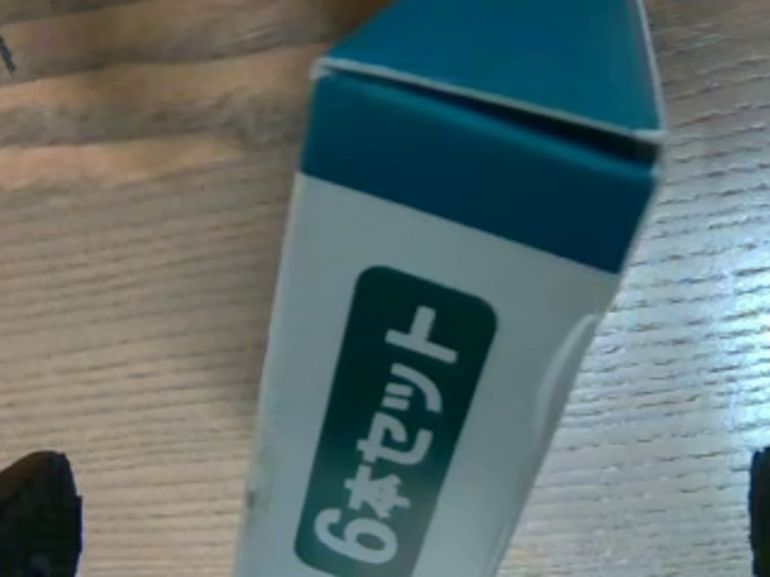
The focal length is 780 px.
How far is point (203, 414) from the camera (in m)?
0.162
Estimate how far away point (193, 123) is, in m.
0.132
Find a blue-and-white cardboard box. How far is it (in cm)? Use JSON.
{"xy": [487, 131], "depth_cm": 4.3}
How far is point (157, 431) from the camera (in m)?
0.166
